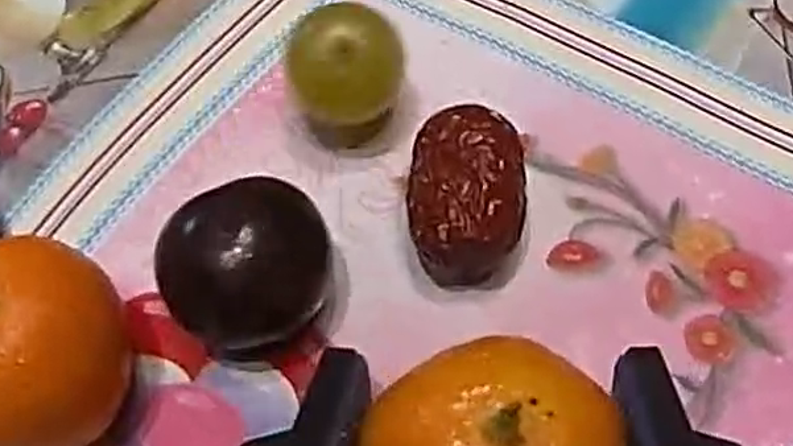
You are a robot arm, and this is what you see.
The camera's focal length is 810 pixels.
(1) Suppose something hits the green grape at (345, 60) on the side next to the orange at (29, 363). Does the green grape at (345, 60) move right or left in the image?
Solution: right
(2) If someone meant to list the dark fruit at (248, 250) and the orange at (29, 363) from right to left but mistakenly went left to right, which would they name first, the dark fruit at (248, 250) or the orange at (29, 363)?
Solution: the orange
(3) Which way should a virtual pan shift the view, left or right, so that the dark fruit at (248, 250) drifts toward the centre?
Solution: left
(4) Trimming the image upward from its lower edge, which of the dark fruit at (248, 250) or the green grape at (345, 60) is the first to be trimmed off?
Solution: the dark fruit
